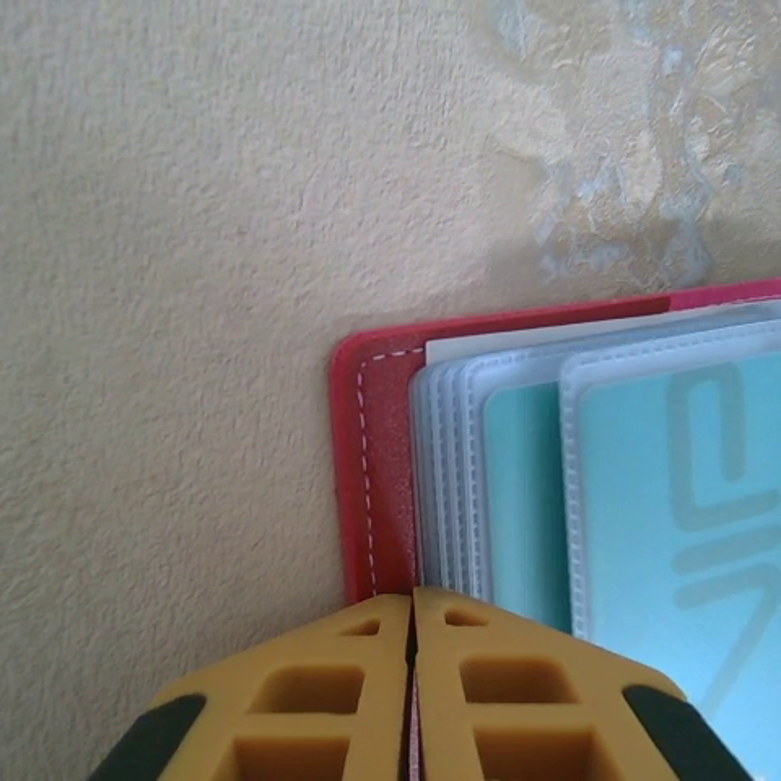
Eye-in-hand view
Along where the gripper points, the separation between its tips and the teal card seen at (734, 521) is 0.9 centimetres.
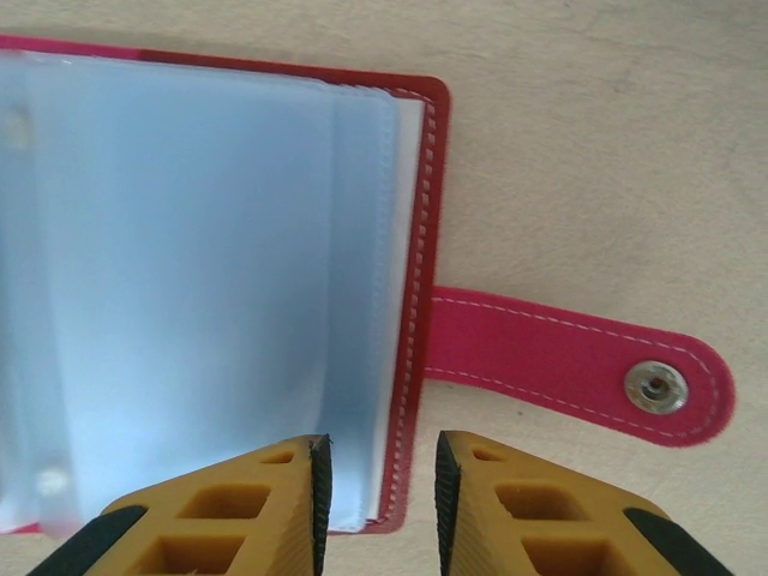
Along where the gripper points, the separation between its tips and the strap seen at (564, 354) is 2.0 centimetres.
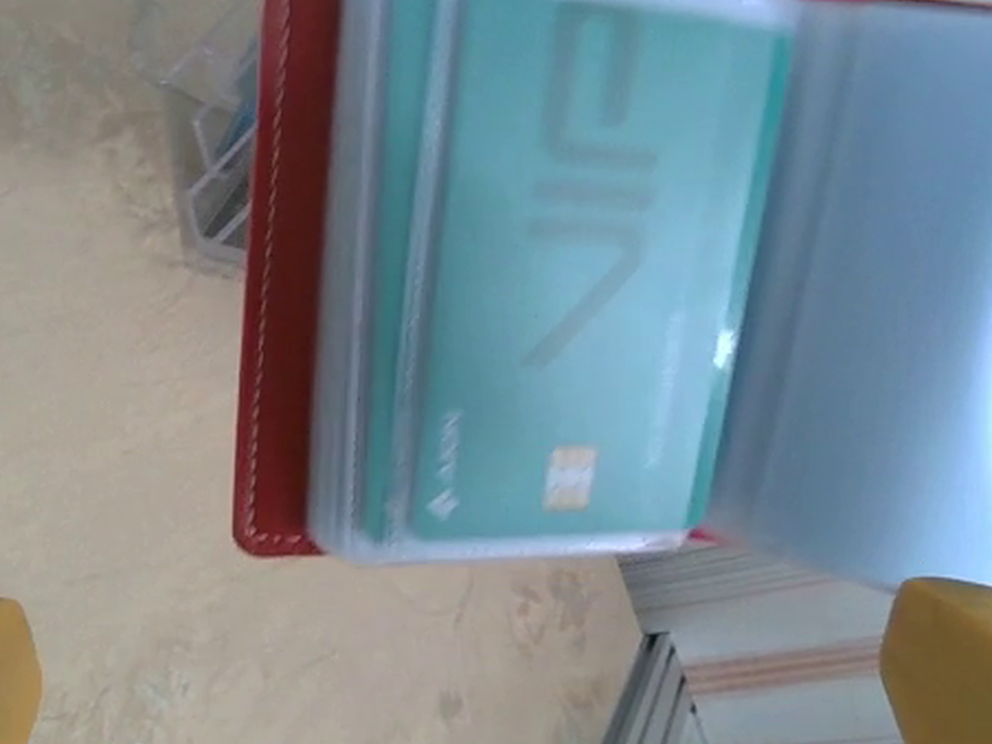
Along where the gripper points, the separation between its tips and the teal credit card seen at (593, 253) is 5.5 centimetres.
